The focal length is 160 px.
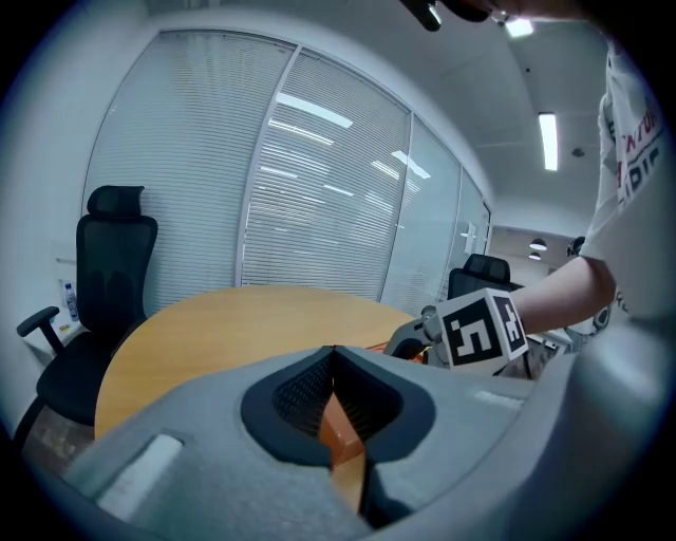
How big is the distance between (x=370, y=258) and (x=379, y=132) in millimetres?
1007

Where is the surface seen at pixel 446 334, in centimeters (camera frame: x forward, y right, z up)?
(13.4, 10.9, -6.6)

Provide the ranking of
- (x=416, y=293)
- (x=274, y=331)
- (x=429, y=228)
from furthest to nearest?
(x=416, y=293) > (x=429, y=228) > (x=274, y=331)

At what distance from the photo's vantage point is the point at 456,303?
13.3cm

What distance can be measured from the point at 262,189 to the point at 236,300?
596mm

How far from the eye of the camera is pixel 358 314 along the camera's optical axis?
0.658 m

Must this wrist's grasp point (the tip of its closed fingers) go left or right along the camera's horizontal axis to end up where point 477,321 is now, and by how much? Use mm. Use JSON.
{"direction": "right", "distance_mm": 115}

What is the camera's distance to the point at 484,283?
939 mm

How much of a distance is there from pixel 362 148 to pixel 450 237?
1.546m

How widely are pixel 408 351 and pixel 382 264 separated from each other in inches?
44.20

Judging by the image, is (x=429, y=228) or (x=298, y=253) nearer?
(x=298, y=253)

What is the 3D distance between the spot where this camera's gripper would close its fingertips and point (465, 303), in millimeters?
115

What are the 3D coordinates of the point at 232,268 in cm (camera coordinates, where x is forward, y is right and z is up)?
(80.4, -58.4, -0.2)

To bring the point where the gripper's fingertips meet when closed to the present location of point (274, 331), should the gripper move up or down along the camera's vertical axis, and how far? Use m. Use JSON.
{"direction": "down", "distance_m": 0.127}

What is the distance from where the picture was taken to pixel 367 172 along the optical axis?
3.388ft

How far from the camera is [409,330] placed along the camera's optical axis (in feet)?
0.681

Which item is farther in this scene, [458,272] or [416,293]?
[416,293]

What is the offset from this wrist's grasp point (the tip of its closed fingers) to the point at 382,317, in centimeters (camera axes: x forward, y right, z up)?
(55.9, 19.4, -16.3)

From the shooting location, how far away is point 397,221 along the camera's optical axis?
1.267m

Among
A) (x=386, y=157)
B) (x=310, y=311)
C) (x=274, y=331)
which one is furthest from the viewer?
(x=386, y=157)

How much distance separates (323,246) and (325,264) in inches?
4.77

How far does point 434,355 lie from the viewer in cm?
16.4

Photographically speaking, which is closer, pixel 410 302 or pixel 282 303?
pixel 282 303

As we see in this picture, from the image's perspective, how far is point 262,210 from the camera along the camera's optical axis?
0.798m

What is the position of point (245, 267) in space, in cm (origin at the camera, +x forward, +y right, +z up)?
(82.6, -51.3, 0.3)

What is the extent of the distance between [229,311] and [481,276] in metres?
1.531

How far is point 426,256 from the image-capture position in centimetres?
156.3
